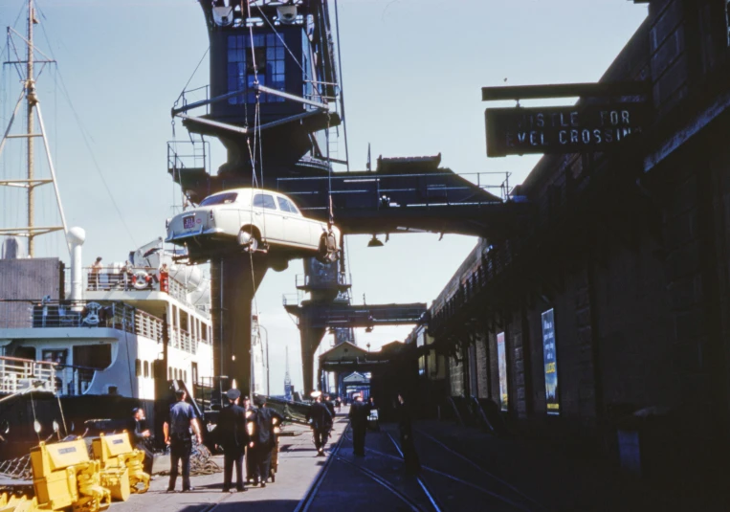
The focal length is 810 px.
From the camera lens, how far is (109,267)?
108 ft

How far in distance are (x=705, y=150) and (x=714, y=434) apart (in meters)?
4.14

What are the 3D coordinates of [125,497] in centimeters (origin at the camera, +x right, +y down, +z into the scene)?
(-378, 381, 1278)

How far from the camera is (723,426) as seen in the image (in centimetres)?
1147

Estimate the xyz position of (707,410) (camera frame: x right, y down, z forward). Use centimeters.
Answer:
(505, 227, 1192)

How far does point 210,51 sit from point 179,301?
37.1 ft

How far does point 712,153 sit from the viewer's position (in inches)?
466

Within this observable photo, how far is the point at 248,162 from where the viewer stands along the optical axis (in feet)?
115

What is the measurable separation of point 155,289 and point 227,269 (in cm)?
346

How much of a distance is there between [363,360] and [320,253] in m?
33.6

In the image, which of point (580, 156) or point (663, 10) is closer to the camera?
point (663, 10)

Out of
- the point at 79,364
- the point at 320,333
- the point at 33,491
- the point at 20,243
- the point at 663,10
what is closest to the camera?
the point at 33,491

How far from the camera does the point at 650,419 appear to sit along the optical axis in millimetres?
12922

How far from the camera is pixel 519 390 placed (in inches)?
1057

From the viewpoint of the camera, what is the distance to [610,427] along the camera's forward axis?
15227mm

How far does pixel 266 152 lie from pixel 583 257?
19.4 meters

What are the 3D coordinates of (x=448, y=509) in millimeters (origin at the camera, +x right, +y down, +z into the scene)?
(1135, 3457, 11023)

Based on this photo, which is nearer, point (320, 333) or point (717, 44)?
point (717, 44)

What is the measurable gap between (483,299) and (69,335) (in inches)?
567

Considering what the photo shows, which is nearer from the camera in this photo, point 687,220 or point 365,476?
point 687,220

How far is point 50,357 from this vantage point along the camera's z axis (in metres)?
26.5

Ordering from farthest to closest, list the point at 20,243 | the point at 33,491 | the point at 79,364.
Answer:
1. the point at 20,243
2. the point at 79,364
3. the point at 33,491

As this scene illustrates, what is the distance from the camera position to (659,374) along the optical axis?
14367 millimetres
